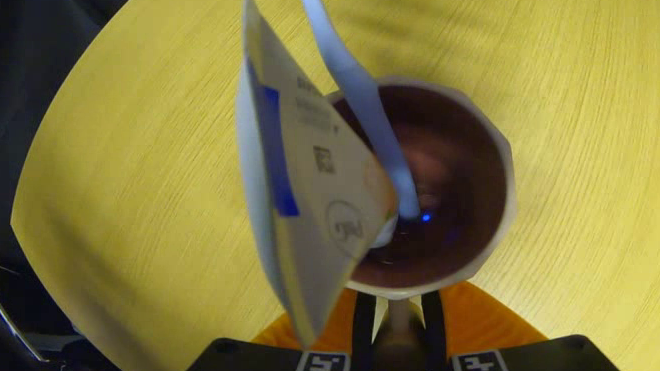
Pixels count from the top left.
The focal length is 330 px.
Could you work out the distance between the cup at pixel (x=499, y=161) and the spot at pixel (x=430, y=69)? 12.8 centimeters
Need the farther of the cup at pixel (x=499, y=161) and the spot at pixel (x=199, y=67) from the camera. The spot at pixel (x=199, y=67)
how far away is the spot at pixel (x=171, y=320) from the spot at pixel (x=418, y=281) 21.3 centimeters
What's the depth to the spot at pixel (x=283, y=10)? 23.1 centimeters
Let me know the depth of the spot at pixel (x=171, y=320). 21.2 centimeters
Check whether the distance from the camera to the spot at pixel (x=430, y=69) exceeds 8.8 centimeters. Yes
Taking depth into account, what's the distance between the spot at pixel (x=272, y=310) and the spot at pixel (x=283, y=10)? 25.6 centimeters
